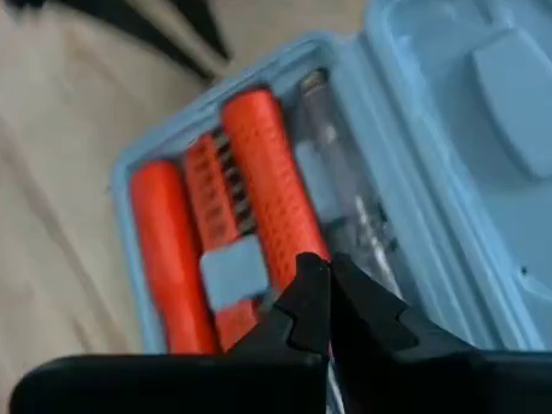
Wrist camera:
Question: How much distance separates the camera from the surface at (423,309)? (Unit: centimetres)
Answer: 12.4 centimetres

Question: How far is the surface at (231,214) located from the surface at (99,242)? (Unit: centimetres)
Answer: 10.9 centimetres

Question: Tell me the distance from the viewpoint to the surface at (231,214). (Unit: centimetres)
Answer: 15.1 centimetres

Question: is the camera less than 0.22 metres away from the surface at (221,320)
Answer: yep

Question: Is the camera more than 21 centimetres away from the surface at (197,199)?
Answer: nope

